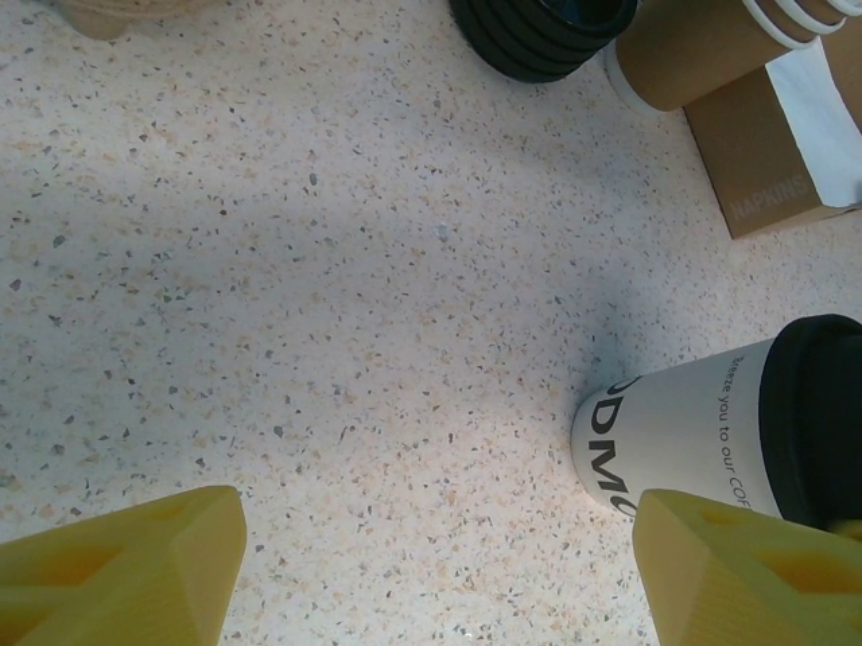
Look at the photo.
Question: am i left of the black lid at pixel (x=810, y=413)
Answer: Yes

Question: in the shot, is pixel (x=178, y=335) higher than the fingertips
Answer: Yes

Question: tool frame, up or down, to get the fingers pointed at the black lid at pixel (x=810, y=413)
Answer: Down

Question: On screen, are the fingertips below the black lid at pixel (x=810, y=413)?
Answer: Yes

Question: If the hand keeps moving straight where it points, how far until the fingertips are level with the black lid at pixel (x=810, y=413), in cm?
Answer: 6.3 cm

